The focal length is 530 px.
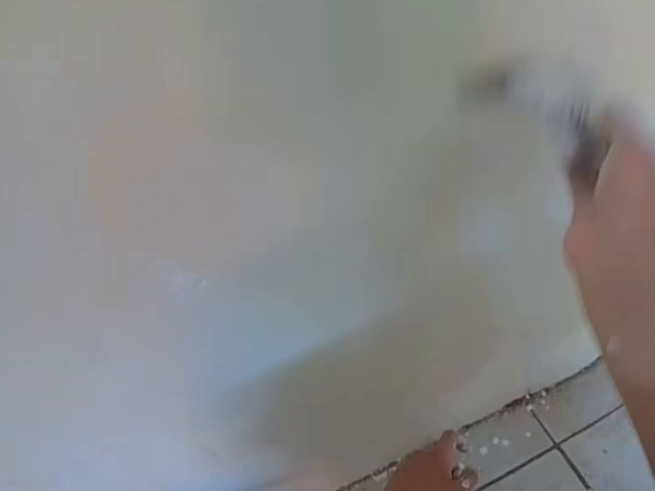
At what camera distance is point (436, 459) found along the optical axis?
1.588ft

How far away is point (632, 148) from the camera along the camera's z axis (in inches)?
10.37

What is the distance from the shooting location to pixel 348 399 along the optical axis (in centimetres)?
60.6

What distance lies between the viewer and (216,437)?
56.3cm

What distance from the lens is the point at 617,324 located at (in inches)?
10.03

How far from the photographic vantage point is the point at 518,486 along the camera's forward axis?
677mm
